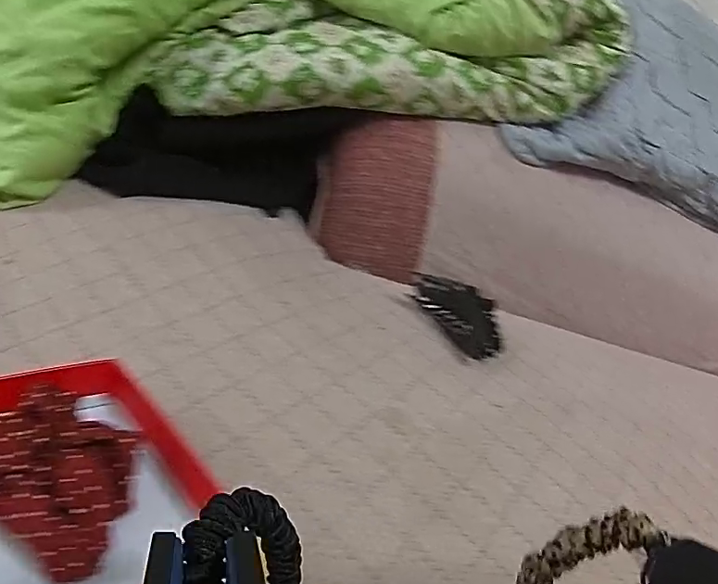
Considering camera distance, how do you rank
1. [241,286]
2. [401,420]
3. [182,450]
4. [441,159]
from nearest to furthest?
[182,450] < [401,420] < [241,286] < [441,159]

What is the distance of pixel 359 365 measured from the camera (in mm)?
408

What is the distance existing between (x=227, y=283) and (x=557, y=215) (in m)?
0.394

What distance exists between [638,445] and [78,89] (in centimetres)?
59.3

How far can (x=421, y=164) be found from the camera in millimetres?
593

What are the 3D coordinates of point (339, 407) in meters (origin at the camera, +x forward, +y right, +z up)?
(0.353, -0.012, -0.072)

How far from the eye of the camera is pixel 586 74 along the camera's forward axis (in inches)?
23.83

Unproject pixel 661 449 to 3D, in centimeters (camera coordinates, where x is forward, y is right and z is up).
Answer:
(46.6, 29.1, -12.5)

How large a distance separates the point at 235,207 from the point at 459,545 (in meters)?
0.403

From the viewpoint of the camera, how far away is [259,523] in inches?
4.68

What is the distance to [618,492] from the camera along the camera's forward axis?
0.381 metres

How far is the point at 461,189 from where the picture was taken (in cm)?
60.1

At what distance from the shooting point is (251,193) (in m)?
0.591

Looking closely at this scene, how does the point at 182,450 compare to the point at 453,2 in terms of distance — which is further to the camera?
the point at 453,2

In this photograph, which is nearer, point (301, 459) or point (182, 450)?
point (182, 450)

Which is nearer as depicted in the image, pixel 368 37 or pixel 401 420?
pixel 401 420

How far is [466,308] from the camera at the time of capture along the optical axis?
19.24 inches

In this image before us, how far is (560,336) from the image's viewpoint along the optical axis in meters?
0.610

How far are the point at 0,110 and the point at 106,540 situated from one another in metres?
0.406

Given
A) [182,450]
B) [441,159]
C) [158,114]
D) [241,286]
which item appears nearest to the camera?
[182,450]

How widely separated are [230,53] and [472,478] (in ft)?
1.489

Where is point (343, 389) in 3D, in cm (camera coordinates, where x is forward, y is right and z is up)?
(37.3, -1.0, -6.4)

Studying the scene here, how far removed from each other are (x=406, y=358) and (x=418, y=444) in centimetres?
10.2
